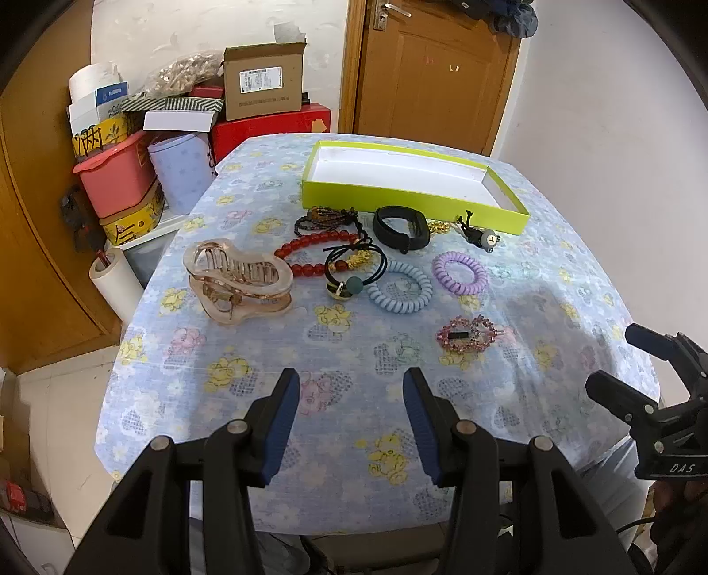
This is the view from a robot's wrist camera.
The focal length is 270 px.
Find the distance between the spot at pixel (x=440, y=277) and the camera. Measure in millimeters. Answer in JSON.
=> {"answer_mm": 224}
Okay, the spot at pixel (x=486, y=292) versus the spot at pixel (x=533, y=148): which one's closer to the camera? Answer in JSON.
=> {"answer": "spot at pixel (x=486, y=292)"}
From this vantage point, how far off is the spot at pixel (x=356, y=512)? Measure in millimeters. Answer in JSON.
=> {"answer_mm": 113}
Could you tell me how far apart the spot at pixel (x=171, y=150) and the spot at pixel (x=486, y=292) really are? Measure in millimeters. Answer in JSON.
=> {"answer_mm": 809}
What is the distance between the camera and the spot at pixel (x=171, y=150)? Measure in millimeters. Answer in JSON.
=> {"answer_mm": 542}
